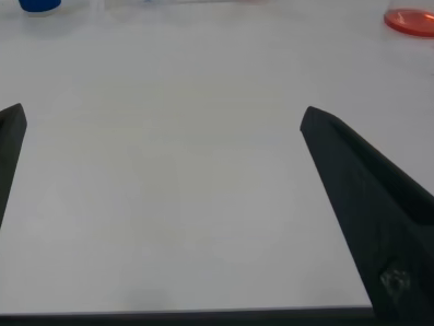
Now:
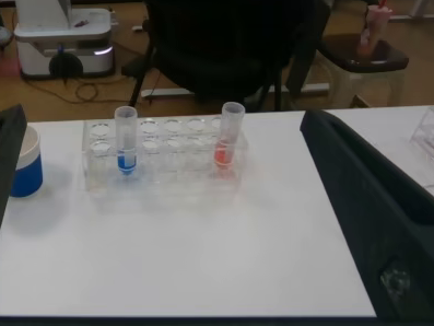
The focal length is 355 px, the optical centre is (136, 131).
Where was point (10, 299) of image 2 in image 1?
[27, 75]
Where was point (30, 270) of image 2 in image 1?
[47, 59]
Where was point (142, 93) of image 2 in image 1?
hidden
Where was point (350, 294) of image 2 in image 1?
[388, 71]
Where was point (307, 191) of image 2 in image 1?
[343, 7]
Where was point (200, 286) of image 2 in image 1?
[224, 66]
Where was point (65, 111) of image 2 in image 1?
hidden
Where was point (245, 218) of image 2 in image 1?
[273, 24]
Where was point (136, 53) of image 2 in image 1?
out of view
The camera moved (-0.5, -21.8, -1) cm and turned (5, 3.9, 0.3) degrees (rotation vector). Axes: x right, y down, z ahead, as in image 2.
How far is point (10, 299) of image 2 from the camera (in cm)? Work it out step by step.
In image 1: (27, 75)
Lens distortion: small
Corrected for the turn = (27, 75) rotated by (-5, -3.9, -0.3) degrees = (1, 106)
Disparity in y = 106 − 299 = -193 px
Pixels from centre = 106 − 131 = -25 px
Depth = (focal length × move down − pixels from centre × move ahead) ÷ disparity = (355 × (-21.8) − (-25) × (-1)) ÷ (-193) = (-7739 − 25) ÷ (-193) = -7764 ÷ (-193) = 40.2 cm
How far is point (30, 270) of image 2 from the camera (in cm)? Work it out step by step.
In image 1: (47, 59)
Lens distortion: small
Corrected for the turn = (47, 59) rotated by (-5, -3.9, -0.3) degrees = (22, 90)
Disparity in y = 90 − 270 = -180 px
Pixels from centre = 90 − 131 = -41 px
Depth = (focal length × move down − pixels from centre × move ahead) ÷ disparity = (355 × (-21.8) − (-41) × (-1)) ÷ (-180) = (-7739 − 41) ÷ (-180) = -7780 ÷ (-180) = 43.2 cm
